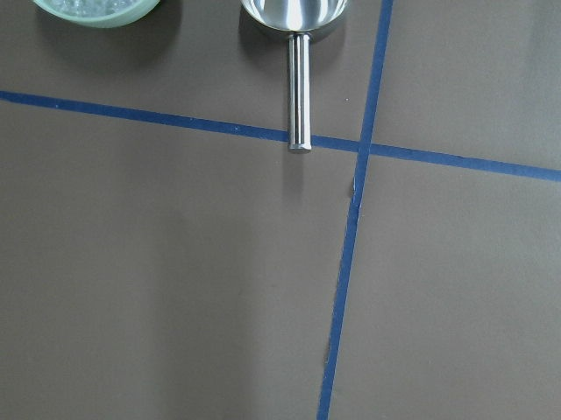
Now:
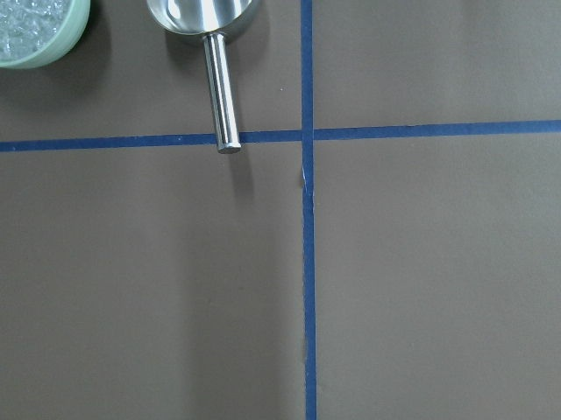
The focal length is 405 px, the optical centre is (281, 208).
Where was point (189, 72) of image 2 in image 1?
[259, 64]
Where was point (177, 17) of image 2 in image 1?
[261, 8]
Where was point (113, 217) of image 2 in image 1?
[153, 195]
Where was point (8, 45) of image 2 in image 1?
[77, 1]
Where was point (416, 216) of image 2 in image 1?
[453, 242]
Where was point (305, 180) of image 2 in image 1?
[354, 191]
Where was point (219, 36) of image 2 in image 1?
[306, 37]
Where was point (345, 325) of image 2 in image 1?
[370, 335]
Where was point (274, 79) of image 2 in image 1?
[341, 87]
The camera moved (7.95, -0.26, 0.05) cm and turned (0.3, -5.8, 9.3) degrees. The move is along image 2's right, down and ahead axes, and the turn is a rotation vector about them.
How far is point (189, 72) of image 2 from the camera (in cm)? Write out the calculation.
Same point in image 1: (259, 64)
Lens distortion: small
Without the rotation = (259, 64) rotated by (-0.3, 5.8, -9.3) degrees = (277, 69)
Shift in x = 277 - 189 = 88 px
Pixels from centre = 277 - 281 = -4 px
Depth = (focal length · move right - pixels from centre · move ahead) / shift = (405 · 7.95 - (-4) · 0.05) / 88 = (3219.75 - (-0.2)) / 88 = 3219.95 / 88 = 36.6 cm
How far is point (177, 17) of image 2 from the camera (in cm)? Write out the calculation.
Same point in image 1: (261, 8)
Lens distortion: small
Without the rotation = (261, 8) rotated by (-0.3, 5.8, -9.3) degrees = (270, 14)
Shift in x = 270 - 177 = 93 px
Pixels from centre = 270 - 281 = -11 px
Depth = (focal length · move right - pixels from centre · move ahead) / shift = (405 · 7.95 - (-11) · 0.05) / 93 = (3219.75 - (-0.55)) / 93 = 3220.3 / 93 = 34.6 cm
